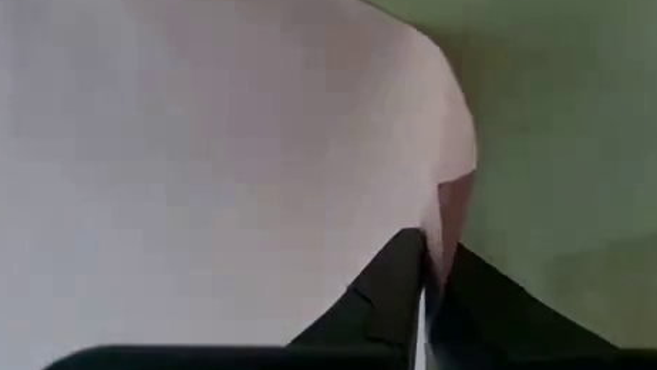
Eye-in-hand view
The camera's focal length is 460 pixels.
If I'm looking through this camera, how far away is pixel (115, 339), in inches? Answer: Approximately 6.7 inches.
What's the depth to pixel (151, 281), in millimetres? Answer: Somewhere near 145 millimetres.
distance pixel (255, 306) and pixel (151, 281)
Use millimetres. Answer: That's roughly 32 millimetres.
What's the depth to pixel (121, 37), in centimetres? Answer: Somewhere near 10.7 centimetres.
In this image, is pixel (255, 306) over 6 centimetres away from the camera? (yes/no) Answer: yes
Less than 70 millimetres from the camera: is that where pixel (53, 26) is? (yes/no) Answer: no
